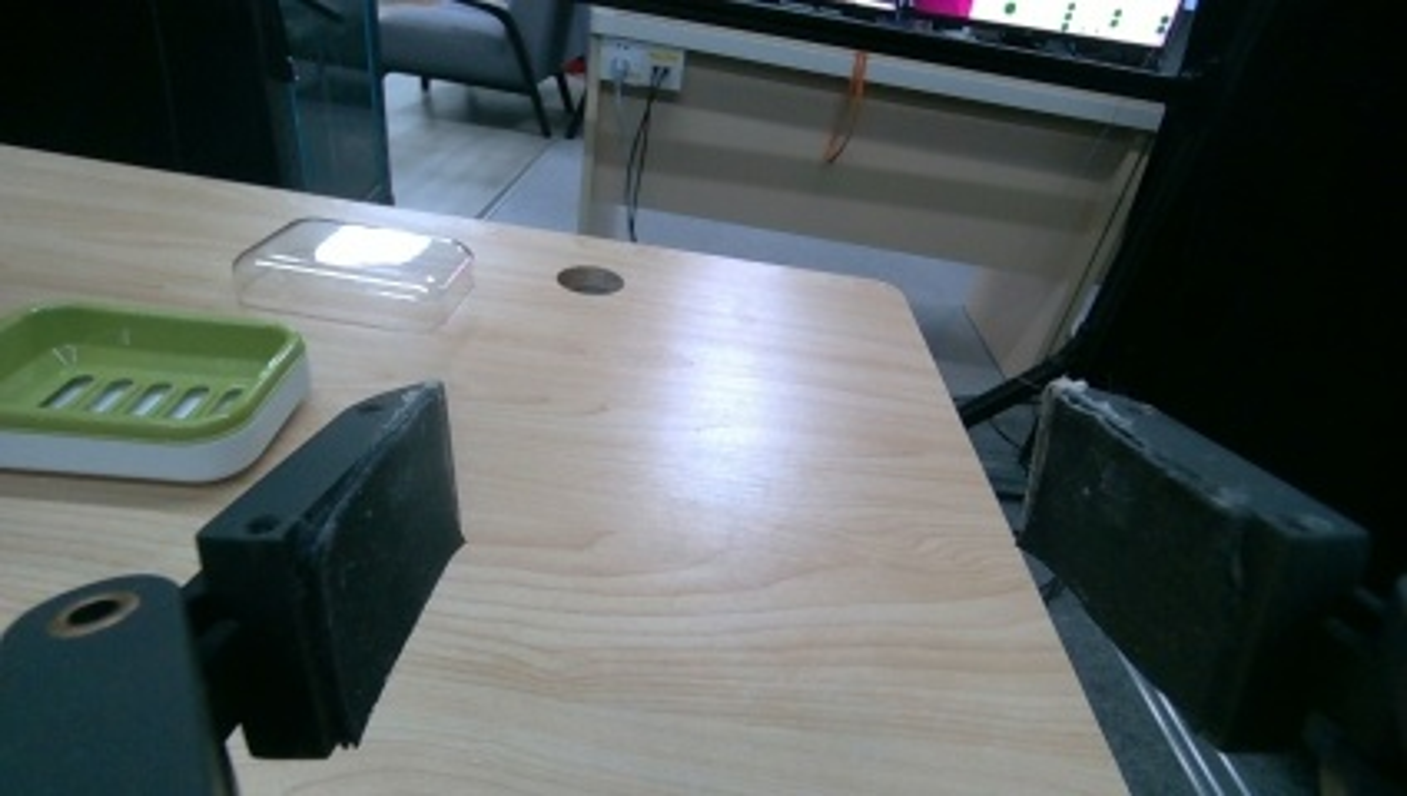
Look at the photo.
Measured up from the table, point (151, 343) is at 2 cm.
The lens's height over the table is 23 cm.
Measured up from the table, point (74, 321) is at 3 cm.
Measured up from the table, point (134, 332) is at 3 cm.
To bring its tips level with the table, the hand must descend 16 cm.
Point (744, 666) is 0 cm above the table.
